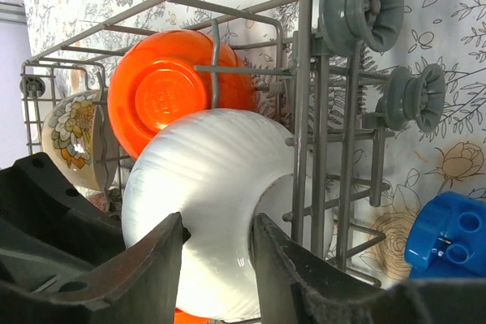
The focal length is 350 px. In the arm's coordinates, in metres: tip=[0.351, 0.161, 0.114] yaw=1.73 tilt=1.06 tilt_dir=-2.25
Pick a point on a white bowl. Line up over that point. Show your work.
White bowl: at (196, 188)
Going straight down, the gripper lands at: (230, 216)
Gap right in the image ≈ -0.013 m
Gap up in the image ≈ 0.011 m
Image right, in the arm's axes = (cos(yaw), sin(yaw)) = (cos(1.73), sin(1.73)) = (-0.159, 0.987)
Image up, in the arm's axes = (-sin(yaw), cos(yaw)) = (-0.987, -0.159)
Move = gap right × image right + gap up × image up = -0.013 × (-0.159, 0.987) + 0.011 × (-0.987, -0.159) = (-0.009, -0.015) m
Target = tip + move = (0.351, 0.161) + (-0.009, -0.015) = (0.342, 0.146) m
Length of the move = √((-0.009)² + (-0.015)²) = 0.017 m
Lined up before moving (within 0.02 m)? 0.017 < 0.02, so yes
